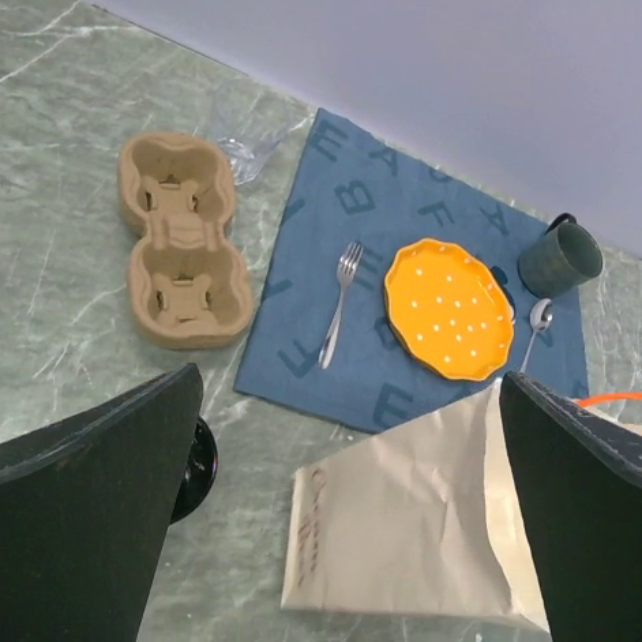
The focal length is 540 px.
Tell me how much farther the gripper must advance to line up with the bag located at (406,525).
2.2 cm

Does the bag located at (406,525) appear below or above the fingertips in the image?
Below

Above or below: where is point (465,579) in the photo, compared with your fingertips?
Below

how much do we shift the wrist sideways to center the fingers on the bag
Right: 2.7 cm

